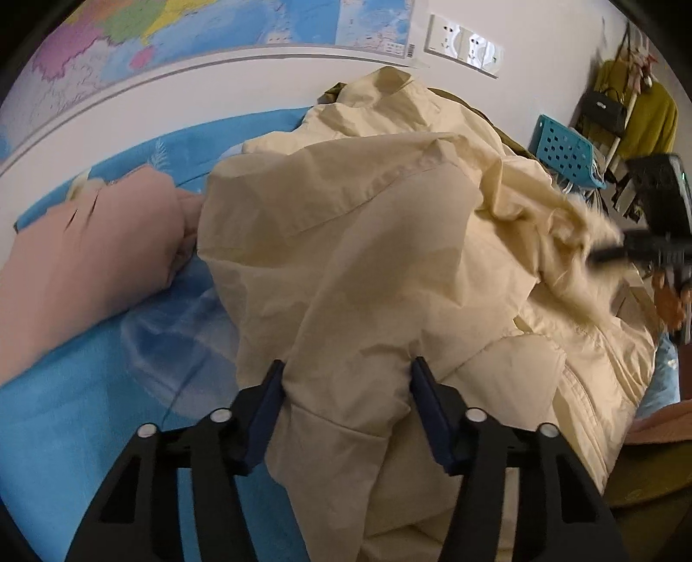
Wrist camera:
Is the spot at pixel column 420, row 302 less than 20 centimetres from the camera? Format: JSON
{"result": true}
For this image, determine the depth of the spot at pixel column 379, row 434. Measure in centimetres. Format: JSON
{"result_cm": 8.7}
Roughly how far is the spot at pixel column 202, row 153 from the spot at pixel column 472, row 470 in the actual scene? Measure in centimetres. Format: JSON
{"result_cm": 36.5}
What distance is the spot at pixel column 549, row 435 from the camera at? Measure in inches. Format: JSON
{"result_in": 2.0}
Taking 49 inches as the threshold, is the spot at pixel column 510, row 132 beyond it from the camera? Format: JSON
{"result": false}
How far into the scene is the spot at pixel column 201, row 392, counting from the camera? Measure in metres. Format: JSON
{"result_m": 0.122}
